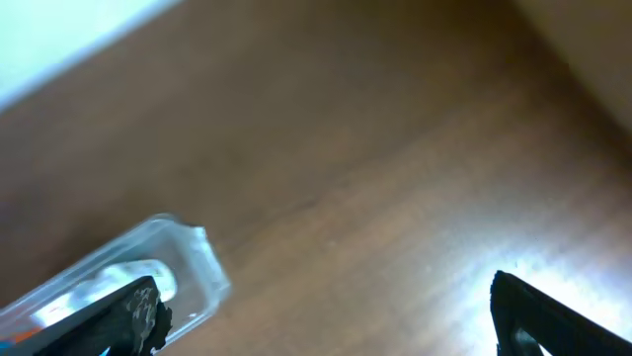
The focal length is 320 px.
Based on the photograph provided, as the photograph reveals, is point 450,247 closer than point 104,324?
No

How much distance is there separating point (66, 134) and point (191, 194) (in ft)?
0.768

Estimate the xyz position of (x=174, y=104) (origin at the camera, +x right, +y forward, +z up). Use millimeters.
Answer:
(-219, 505, 114)

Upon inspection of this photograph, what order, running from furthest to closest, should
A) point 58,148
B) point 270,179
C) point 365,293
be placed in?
point 58,148, point 270,179, point 365,293

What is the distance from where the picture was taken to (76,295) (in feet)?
1.257

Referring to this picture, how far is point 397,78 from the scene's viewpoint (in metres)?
0.491

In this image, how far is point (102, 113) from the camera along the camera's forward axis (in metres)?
0.510

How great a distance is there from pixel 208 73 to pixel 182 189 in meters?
0.188

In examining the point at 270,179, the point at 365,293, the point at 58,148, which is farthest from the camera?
the point at 58,148

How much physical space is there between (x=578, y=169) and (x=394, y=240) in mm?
281

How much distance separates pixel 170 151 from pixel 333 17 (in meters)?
0.335

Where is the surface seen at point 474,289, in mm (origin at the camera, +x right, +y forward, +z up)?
(219, 432, -152)

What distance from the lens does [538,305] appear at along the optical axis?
0.073m

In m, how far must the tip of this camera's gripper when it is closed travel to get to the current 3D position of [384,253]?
0.373

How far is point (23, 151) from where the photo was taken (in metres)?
0.508

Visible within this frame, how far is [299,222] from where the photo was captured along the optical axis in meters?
0.461

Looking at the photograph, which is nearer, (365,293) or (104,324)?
(104,324)

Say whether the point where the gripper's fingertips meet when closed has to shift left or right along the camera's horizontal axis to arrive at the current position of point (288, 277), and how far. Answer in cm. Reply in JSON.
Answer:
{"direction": "left", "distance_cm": 3.4}

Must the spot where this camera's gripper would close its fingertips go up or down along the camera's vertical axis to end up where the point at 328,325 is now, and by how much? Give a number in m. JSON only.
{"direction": "down", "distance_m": 0.168}

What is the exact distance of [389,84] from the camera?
490 millimetres

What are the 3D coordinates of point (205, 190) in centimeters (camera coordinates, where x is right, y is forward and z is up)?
(-16.0, 47.7, -2.0)

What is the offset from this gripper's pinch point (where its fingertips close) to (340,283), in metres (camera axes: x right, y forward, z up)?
(0.038, 0.349, -0.112)

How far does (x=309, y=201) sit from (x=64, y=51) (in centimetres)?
45.5

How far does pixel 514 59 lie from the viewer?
0.486m

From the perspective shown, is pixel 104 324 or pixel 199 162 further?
pixel 199 162

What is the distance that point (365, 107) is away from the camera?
486 mm

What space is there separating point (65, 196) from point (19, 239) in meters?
0.093
